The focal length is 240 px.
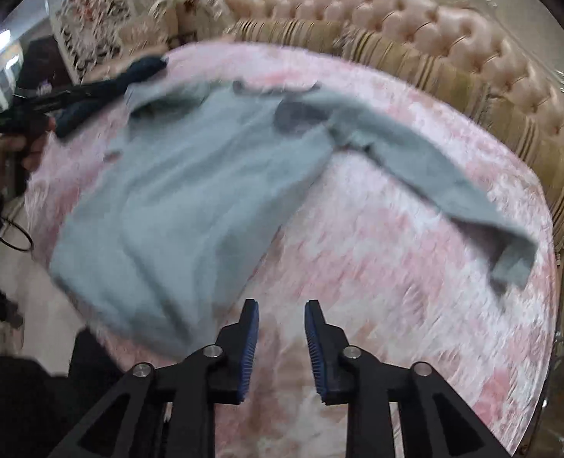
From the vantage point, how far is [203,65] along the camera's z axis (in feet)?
1.668

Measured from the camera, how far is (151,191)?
0.255 m

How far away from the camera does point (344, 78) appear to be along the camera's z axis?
42.5 centimetres

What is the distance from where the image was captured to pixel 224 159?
0.904 feet

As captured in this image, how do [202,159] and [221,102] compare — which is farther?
[221,102]

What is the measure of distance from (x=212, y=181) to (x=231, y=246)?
3.57 inches

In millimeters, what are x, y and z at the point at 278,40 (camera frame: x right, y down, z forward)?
(-13, -778, 753)

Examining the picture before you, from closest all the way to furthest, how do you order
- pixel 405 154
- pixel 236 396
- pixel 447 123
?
pixel 236 396, pixel 405 154, pixel 447 123

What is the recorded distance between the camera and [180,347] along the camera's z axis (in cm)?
16.5

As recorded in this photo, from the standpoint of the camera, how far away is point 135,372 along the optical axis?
0.056 metres

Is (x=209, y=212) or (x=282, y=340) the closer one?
(x=282, y=340)

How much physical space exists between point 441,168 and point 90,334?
1.506 feet

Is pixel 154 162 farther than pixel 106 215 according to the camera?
Yes

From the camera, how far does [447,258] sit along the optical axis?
0.204 metres

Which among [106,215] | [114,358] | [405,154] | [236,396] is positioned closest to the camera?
[236,396]

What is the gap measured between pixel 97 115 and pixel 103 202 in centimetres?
38.5

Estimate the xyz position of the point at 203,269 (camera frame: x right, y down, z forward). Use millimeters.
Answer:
(-68, 35, 195)

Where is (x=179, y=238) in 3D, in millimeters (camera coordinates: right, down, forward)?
(-100, 8, 218)

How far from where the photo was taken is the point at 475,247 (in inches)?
8.20

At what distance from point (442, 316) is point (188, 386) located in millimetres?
215

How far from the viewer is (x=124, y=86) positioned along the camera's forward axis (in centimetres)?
42.7

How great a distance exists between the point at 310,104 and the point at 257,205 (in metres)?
0.193

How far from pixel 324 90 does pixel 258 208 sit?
26.5 cm
